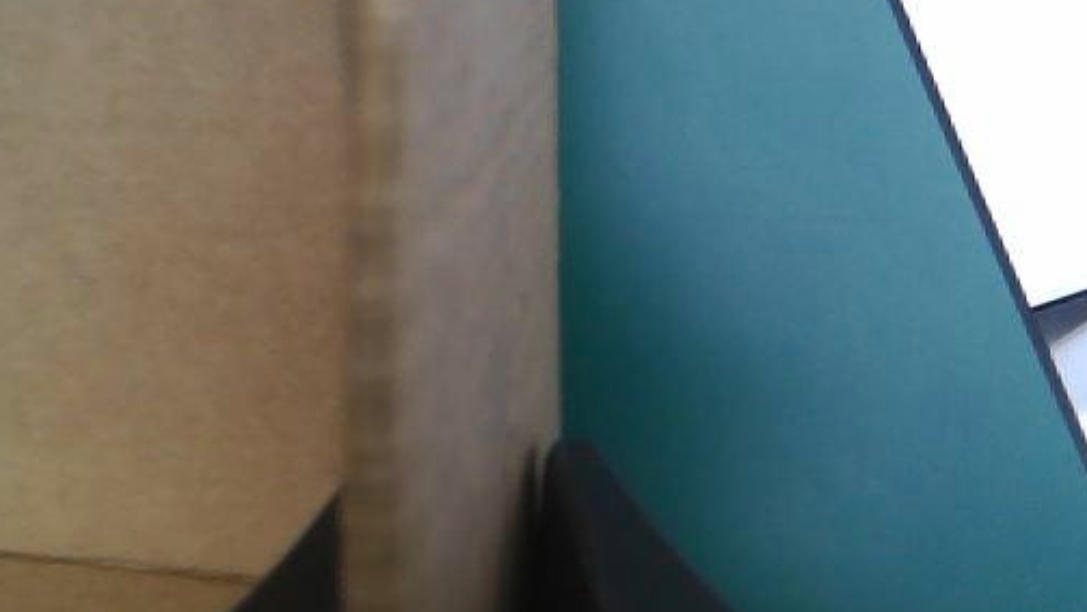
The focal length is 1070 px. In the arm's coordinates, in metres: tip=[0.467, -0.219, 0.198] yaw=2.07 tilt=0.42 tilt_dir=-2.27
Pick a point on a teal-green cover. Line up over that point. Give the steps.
Teal-green cover: at (804, 373)
Spot straight below the gripper: (556, 396)
Gap right in the picture: about 0.053 m
Gap up in the picture: about 0.008 m
Picture right, in the arm's axes = (cos(yaw), sin(yaw)) = (cos(2.07), sin(2.07)) = (-0.479, 0.878)
Picture up, in the arm's axes = (-sin(yaw), cos(yaw)) = (-0.878, -0.479)
Move = gap right * picture right + gap up * picture up = 0.053 * (-0.479, 0.878) + 0.008 * (-0.878, -0.479) = (-0.032, 0.043) m
Target = tip + move = (0.467, -0.219) + (-0.032, 0.043) = (0.435, -0.176) m
Distance to move = sqrt((-0.032)^2 + 0.043^2) = 0.054 m
Lined up before the move (within 0.02 m)? 0.054 >= 0.02, so no
